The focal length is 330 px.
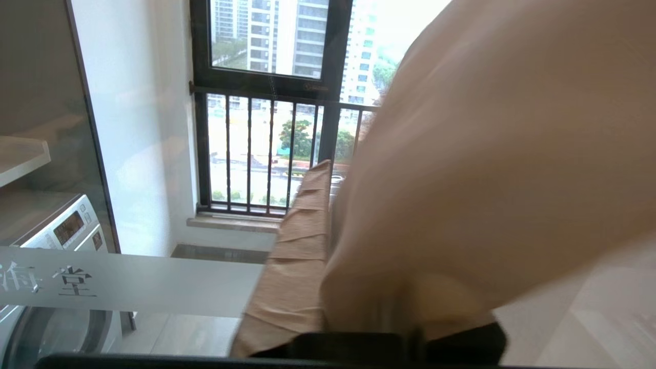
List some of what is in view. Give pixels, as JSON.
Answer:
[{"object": "sheer fabric", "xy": [487, 154]}]

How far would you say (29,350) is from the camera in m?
0.829
